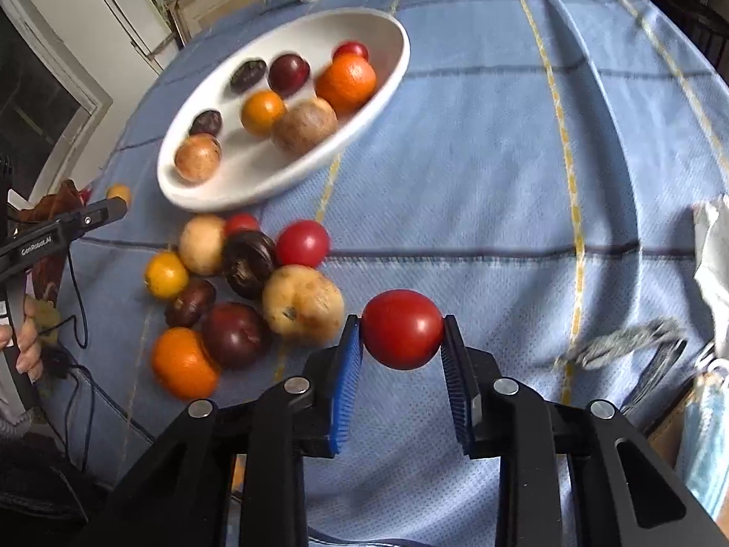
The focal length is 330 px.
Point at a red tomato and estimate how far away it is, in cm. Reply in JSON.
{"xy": [402, 329], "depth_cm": 11.0}
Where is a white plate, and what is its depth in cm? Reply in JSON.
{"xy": [255, 169], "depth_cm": 23.2}
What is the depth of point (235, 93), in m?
0.298
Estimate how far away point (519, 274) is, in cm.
15.8
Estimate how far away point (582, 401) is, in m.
0.118
